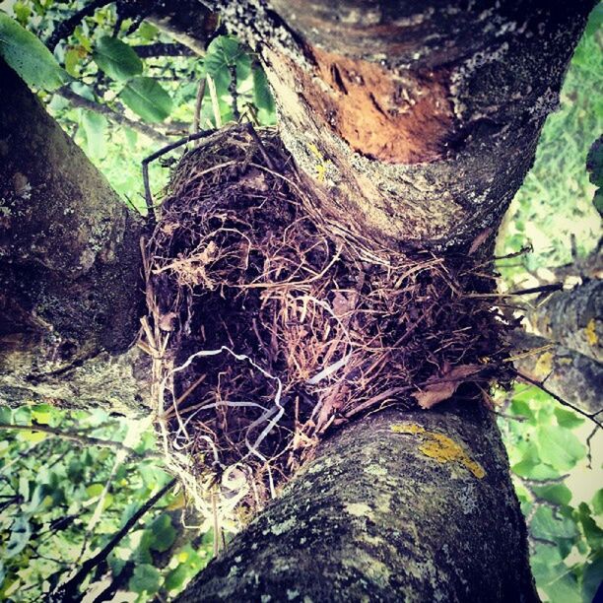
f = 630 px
From this vantage point, how far off is the curved branch at [105, 551]?
=> 0.406 m
